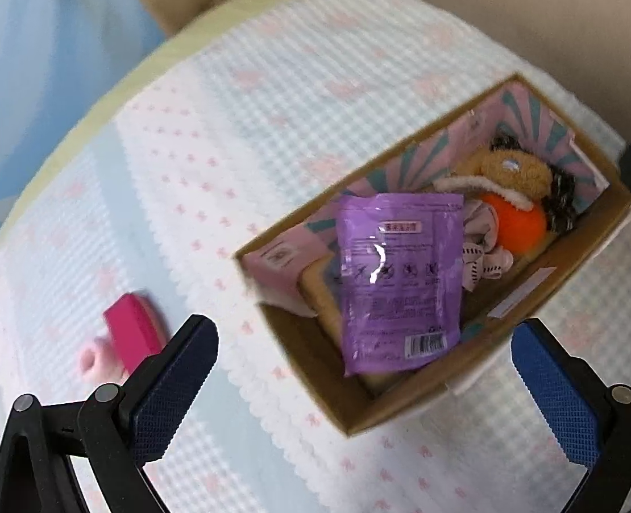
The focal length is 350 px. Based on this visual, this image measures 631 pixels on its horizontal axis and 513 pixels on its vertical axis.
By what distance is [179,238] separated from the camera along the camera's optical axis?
0.428 metres

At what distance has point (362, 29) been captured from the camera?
43.7cm

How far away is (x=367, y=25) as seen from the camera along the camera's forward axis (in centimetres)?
43.7

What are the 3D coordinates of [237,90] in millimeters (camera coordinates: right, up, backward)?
(-122, 239, -465)

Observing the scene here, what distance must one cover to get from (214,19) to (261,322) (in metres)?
0.561

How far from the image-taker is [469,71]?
1.221ft

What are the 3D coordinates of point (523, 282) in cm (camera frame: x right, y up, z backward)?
(18.2, -2.7, -27.1)

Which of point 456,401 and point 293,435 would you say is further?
point 293,435

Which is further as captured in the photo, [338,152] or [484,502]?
[338,152]

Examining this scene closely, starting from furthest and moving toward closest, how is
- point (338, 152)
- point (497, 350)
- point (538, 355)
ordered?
point (338, 152), point (497, 350), point (538, 355)

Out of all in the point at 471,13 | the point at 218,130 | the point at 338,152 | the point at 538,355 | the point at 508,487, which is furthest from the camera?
the point at 471,13

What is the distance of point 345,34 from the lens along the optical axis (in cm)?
44.0

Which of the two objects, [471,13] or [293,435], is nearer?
[293,435]

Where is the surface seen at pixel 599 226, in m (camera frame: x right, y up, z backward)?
(0.236, 0.020, -0.221)

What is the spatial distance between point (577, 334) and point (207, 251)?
0.424 m

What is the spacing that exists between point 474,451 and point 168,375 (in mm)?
318

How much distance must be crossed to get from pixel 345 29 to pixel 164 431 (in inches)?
21.05

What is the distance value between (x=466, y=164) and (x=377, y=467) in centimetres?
33.2

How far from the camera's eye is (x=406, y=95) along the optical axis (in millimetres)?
387

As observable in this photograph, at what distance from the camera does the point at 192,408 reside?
37.3 cm

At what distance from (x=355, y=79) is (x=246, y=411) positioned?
1.398 feet

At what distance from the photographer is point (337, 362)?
1.036 feet

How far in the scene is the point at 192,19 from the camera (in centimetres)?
58.4
